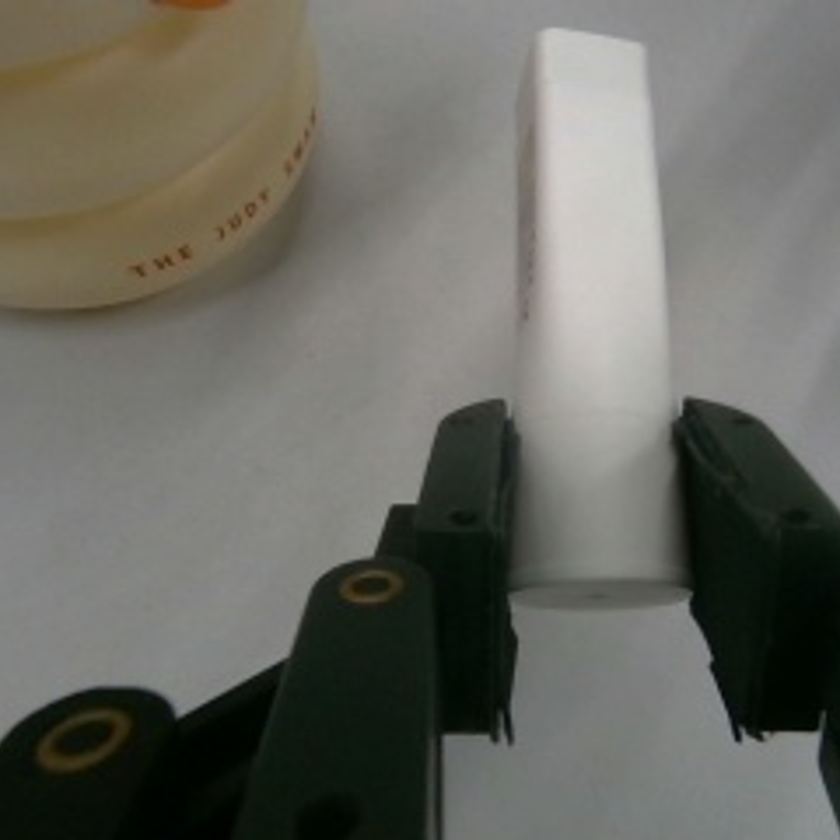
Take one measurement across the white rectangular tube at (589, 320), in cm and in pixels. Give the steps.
Physical span ≈ 1.8 cm
Edge pixels: (519, 320), (666, 320)
Apparent span = 666 - 519 = 147 px
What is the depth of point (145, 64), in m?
0.110
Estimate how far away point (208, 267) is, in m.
0.170
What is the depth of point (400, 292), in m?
0.178
